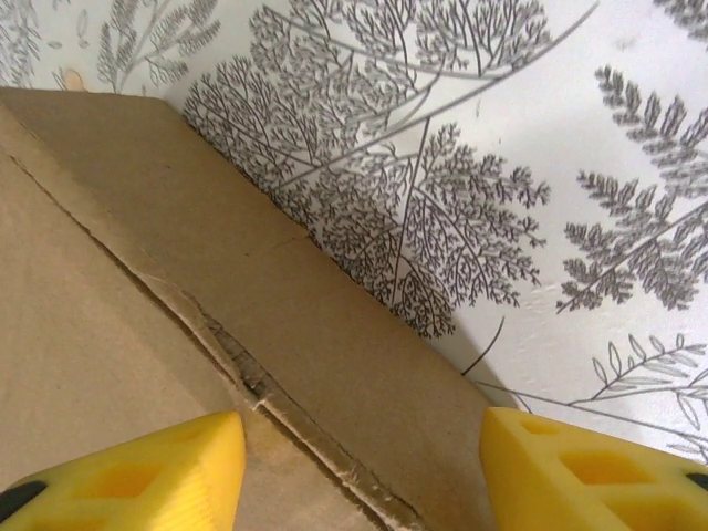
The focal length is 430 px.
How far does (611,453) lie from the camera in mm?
70

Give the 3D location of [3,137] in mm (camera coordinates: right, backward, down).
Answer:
(-78, -94, -28)

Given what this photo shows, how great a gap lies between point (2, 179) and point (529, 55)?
122mm

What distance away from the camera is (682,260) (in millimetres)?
92

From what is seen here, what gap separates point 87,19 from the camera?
0.473 feet

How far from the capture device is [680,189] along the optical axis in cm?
8.8

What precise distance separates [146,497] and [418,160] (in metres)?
0.090

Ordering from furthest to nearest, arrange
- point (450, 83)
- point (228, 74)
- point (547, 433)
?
point (228, 74), point (450, 83), point (547, 433)

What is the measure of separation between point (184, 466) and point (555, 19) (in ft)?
0.358

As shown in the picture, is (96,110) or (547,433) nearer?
(547,433)

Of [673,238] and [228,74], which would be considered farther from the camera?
[228,74]

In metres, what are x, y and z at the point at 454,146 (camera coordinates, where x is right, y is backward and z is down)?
(0.024, -0.105, -0.029)

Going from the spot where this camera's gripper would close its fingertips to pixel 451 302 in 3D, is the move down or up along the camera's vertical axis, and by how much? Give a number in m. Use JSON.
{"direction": "up", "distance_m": 0.025}

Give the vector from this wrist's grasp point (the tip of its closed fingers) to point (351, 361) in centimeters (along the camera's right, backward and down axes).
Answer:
(-0.3, -1.0, -1.3)

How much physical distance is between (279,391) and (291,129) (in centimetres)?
7.5

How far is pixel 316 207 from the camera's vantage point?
128 mm

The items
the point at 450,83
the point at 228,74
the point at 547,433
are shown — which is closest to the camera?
the point at 547,433

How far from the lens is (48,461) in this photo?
0.474 ft

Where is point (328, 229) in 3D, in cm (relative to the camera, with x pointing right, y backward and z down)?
(-0.9, -12.9, -1.1)

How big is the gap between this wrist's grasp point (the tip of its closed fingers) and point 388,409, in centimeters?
0.8

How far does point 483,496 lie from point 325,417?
1.61 inches

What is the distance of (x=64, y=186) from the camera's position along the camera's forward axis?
9.3 cm

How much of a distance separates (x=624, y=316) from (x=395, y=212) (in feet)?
0.201

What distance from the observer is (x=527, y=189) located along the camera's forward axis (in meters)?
0.101

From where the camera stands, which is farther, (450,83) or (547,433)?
(450,83)

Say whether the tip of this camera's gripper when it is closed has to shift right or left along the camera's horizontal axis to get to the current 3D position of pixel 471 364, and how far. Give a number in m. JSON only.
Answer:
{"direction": "right", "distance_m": 0.031}

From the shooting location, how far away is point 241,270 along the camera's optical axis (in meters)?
0.104
